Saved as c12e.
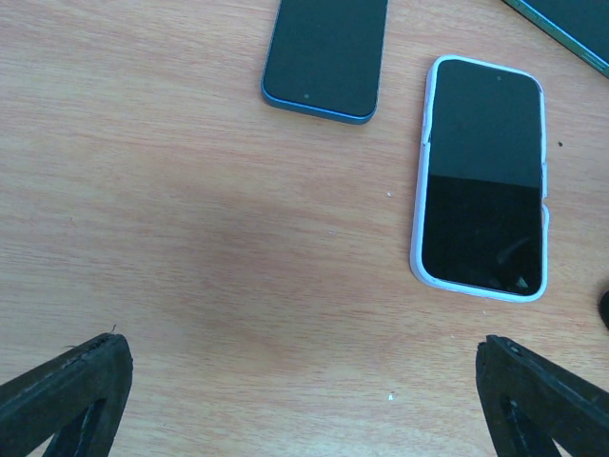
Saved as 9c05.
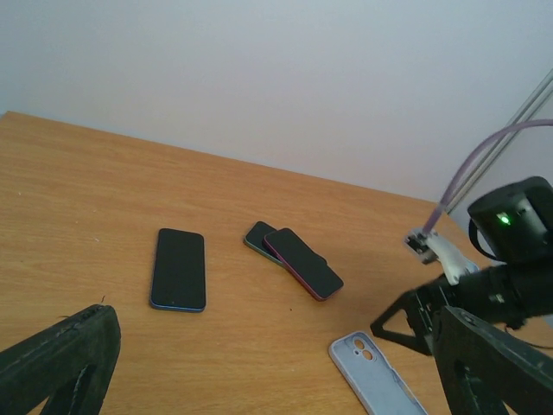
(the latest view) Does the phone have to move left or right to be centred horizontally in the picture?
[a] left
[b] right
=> [b] right
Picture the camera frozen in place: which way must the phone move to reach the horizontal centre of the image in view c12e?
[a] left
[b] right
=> [a] left
